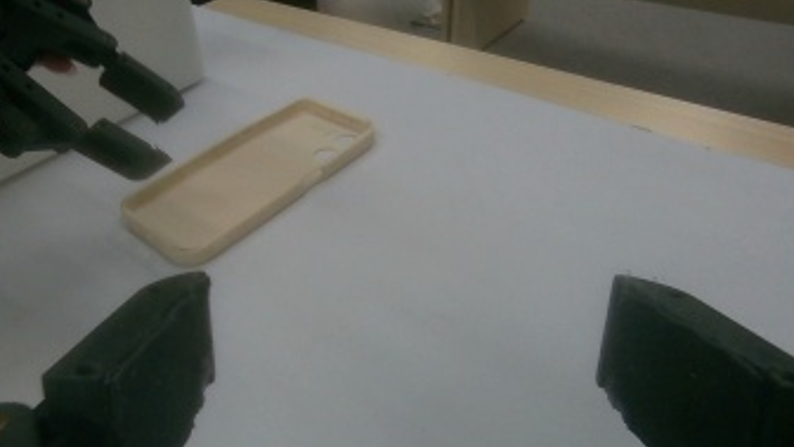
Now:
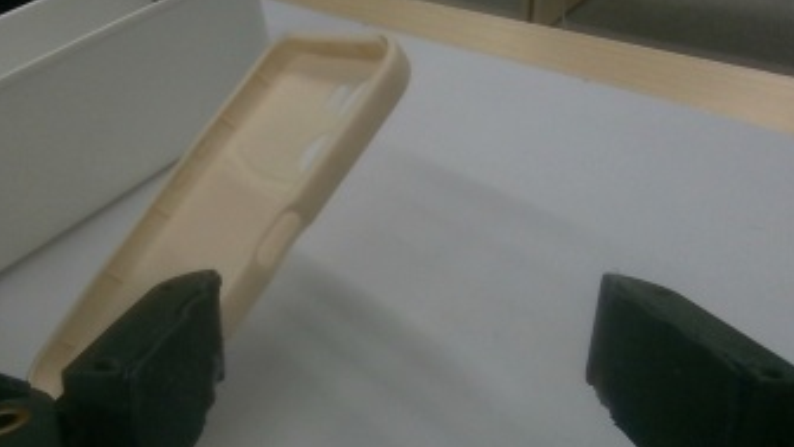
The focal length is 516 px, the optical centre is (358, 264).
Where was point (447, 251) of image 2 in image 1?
[334, 186]
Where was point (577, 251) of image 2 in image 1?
[430, 184]
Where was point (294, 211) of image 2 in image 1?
moved
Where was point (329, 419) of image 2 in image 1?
[235, 293]
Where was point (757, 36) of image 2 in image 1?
[641, 76]
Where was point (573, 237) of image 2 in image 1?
[428, 175]
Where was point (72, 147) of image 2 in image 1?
hidden
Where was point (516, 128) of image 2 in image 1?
[396, 105]
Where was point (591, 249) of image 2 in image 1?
[440, 182]
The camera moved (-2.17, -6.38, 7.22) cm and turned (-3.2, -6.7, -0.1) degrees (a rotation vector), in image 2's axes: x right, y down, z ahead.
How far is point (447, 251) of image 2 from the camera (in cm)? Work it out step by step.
Same point in image 1: (334, 186)
Lens distortion: small
Corrected for the turn = (334, 186) rotated by (3.2, 6.7, 0.1) degrees = (395, 156)
Disparity in y = 156 − 251 = -95 px
Pixels from centre = 156 − 264 = -108 px
Depth = (focal length × move down − pixels from centre × move ahead) / disparity = (516 × (-6.38) − (-108) × 7.22) / (-95) = (-3292.08 − (-779.76)) / (-95) = -2512.32 / (-95) = 26.4 cm
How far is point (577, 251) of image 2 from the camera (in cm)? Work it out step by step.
Same point in image 1: (430, 184)
Lens distortion: small
Corrected for the turn = (430, 184) rotated by (3.2, 6.7, 0.1) degrees = (494, 152)
Disparity in y = 152 − 251 = -99 px
Pixels from centre = 152 − 264 = -112 px
Depth = (focal length × move down − pixels from centre × move ahead) / disparity = (516 × (-6.38) − (-112) × 7.22) / (-99) = (-3292.08 − (-808.64)) / (-99) = -2483.44 / (-99) = 25.1 cm
